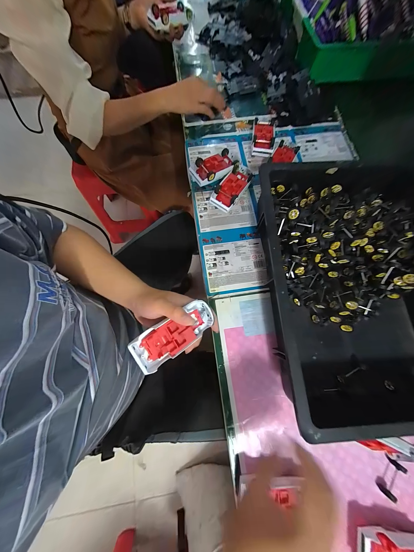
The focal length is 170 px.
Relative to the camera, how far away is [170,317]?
0.831ft

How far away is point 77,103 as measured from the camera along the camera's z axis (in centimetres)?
39.1

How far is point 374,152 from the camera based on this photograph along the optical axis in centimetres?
79.8

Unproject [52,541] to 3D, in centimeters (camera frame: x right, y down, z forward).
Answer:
(-62.7, 107.4, 70.4)

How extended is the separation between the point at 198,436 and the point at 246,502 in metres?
0.273

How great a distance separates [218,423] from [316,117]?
837 millimetres

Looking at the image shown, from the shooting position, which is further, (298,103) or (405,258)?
(298,103)

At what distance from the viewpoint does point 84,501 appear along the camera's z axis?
2.531 ft

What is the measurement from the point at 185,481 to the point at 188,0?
6.445 ft

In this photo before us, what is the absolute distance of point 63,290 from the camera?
0.252 metres

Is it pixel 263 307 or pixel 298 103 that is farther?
pixel 298 103

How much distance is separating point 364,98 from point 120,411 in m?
1.107

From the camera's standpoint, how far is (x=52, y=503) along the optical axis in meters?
0.189

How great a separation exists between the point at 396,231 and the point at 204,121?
52.5 cm

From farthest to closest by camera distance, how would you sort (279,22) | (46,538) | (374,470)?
(46,538) > (279,22) > (374,470)

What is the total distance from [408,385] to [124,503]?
4.143 feet

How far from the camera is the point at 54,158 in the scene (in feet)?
4.514

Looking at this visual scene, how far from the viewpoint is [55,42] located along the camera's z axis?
33.1 cm

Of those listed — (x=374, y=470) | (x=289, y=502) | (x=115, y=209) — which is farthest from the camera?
(x=115, y=209)

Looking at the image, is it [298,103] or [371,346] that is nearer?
[371,346]

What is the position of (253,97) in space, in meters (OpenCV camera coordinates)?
(0.135, -0.518, 0.506)

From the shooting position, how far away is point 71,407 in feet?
0.726

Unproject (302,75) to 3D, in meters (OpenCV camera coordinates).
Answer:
(0.268, -0.558, 0.485)
